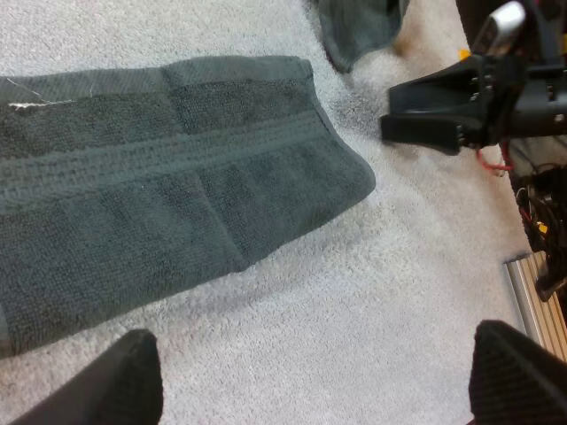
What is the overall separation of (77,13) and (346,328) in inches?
10.87

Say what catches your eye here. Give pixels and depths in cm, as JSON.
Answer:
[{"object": "pale fleck", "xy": [21, 104], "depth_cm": 28.4}]

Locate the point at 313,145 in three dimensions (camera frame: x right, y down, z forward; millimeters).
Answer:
(15, -60, 423)

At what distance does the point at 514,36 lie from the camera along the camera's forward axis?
46.3 cm

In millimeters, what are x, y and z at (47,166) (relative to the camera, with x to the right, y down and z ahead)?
(-130, -30, 285)

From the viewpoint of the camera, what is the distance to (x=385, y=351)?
1.407 ft

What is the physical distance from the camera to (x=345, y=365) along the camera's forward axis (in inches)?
15.54

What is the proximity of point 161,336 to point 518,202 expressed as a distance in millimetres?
1061

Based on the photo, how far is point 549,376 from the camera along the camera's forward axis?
7.5 centimetres

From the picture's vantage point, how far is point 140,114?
331 mm

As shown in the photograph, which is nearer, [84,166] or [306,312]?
[84,166]

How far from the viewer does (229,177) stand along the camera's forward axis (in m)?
0.363

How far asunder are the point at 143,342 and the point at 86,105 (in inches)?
9.93

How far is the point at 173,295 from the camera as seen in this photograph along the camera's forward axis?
31.5cm

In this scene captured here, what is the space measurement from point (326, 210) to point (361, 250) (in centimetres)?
5.3

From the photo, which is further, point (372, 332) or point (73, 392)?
point (372, 332)

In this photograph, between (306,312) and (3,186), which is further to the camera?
(306,312)

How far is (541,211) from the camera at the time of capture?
1.262m
